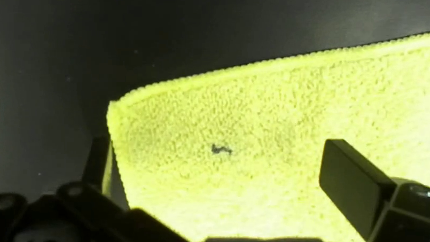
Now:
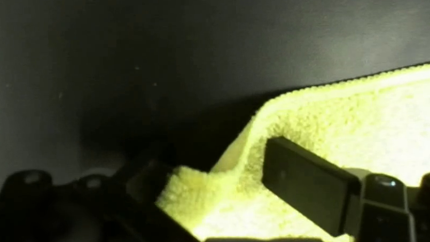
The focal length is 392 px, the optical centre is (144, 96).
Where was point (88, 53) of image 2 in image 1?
[91, 39]
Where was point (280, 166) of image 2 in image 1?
moved
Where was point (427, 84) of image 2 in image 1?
[406, 55]
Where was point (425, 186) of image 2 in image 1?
on the gripper
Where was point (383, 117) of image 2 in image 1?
[367, 88]
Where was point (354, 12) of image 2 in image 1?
out of view
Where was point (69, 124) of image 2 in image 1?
[77, 104]
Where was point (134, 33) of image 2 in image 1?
[132, 19]
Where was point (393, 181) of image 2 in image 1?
moved
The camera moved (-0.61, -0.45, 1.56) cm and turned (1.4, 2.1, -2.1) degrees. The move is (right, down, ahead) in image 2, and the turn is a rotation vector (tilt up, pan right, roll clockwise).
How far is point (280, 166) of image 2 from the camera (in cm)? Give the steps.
Same point in image 1: it moved, so can't triangulate
Estimated depth ≈ 15.2 cm
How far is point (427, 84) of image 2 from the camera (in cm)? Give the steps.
Same point in image 1: (406, 55)
Lens distortion: small
Corrected for the turn = (406, 55) rotated by (-1.4, -2.1, 2.1) degrees = (386, 75)
Parallax in x = 386 - 427 = -41 px
Pixels from centre = 386 - 144 = 242 px
Depth = (focal length · move right - pixels from centre · move ahead) / parallax = (392 · (-0.61) - 242 · 1.56) / (-41) = (-239.12 - 377.52) / (-41) = -616.64 / (-41) = 15.0 cm
